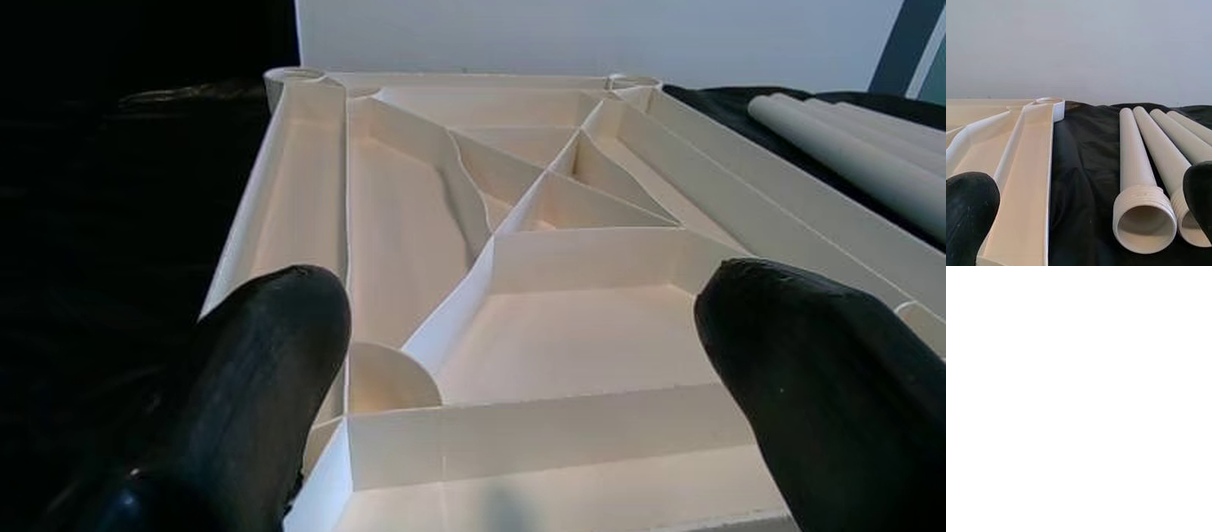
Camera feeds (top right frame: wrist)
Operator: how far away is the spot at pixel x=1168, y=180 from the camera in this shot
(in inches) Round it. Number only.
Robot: 12
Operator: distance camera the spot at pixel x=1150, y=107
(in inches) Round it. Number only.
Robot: 26
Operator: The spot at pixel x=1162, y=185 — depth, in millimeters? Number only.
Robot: 336
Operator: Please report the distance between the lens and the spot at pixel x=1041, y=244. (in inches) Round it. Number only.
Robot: 8
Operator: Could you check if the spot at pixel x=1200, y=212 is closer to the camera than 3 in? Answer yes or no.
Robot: No
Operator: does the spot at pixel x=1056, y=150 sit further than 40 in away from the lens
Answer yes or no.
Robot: No
